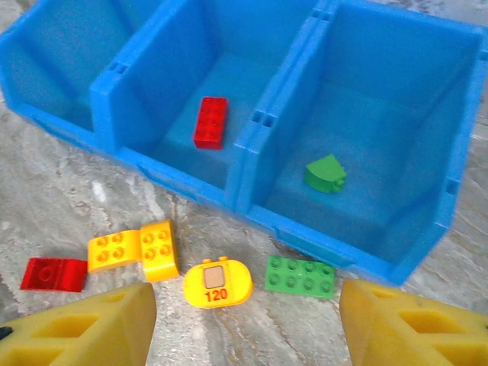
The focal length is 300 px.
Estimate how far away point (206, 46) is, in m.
0.39
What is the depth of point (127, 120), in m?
0.30
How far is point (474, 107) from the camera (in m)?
0.23
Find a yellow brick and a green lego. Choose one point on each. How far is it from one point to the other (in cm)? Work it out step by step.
Yellow brick: at (117, 249), depth ~ 30.4 cm
Green lego: at (292, 276), depth ~ 28.1 cm
Offset in the image plane ~ 17.6 cm
Depth offset = 30.4 - 28.1 = 2.3 cm
Total distance = sqrt(offset in the image plane**2 + depth offset**2) = sqrt(17.6**2 + 2.3**2) = 17.7 cm
